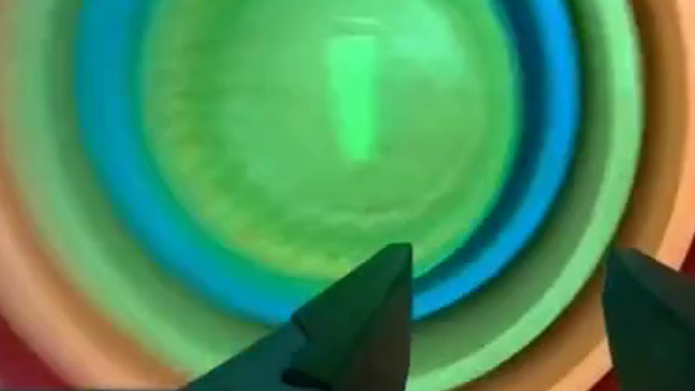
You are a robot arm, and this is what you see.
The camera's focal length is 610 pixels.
Query: Estimate the distance between the camera and the surface at (509, 23). [m]
Result: 0.166 m
Query: Which object has the greater depth, the surface at (295, 362) or the surface at (589, 213)?
Result: The surface at (589, 213)
Query: How far is the surface at (13, 144) from where the picture was taken (m)?
Result: 0.205 m
Query: For this image, determine the depth of the surface at (576, 69). [m]
Result: 0.155 m
